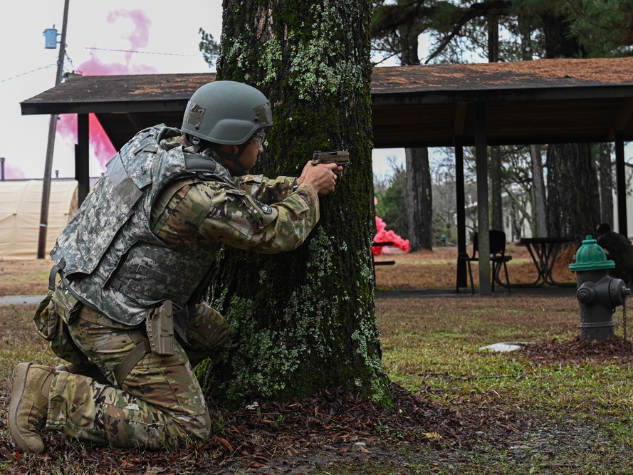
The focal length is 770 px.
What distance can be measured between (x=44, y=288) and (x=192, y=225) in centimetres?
1337

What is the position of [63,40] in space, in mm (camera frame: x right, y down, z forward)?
(-9663, -7519, 29324)

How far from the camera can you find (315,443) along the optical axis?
3.24m

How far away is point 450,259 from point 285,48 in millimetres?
19283

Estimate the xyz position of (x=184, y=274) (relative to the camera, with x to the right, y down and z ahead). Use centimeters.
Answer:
(-55, 15, 322)

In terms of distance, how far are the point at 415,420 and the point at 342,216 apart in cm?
100

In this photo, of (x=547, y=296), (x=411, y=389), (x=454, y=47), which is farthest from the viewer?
(x=454, y=47)

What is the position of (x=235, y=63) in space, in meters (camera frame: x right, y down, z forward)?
(-0.40, -0.86, 3.83)

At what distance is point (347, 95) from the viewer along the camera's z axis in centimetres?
371

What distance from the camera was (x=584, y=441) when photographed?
11.4ft

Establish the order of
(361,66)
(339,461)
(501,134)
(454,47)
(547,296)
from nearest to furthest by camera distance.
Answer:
(339,461), (361,66), (547,296), (501,134), (454,47)

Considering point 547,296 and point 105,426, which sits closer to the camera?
point 105,426

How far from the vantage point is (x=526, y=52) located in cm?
2703

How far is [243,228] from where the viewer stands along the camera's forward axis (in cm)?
302

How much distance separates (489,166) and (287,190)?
31.2m

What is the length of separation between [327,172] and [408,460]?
126 cm

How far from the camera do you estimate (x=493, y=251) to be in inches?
514

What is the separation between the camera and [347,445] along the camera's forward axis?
323 centimetres

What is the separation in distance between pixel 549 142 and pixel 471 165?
23.8m

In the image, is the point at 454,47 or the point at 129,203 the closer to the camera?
the point at 129,203

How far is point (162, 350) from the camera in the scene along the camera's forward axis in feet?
10.1

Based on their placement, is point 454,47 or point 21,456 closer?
point 21,456

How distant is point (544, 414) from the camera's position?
13.2 ft
